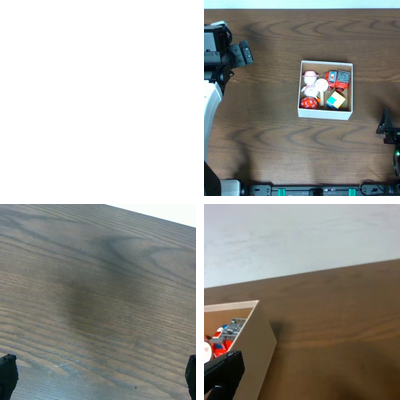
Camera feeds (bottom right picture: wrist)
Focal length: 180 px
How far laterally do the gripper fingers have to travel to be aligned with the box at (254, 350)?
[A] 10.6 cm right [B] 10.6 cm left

[B] 10.6 cm left

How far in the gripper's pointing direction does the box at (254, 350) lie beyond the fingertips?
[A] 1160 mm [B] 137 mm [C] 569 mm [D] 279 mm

[B] 137 mm

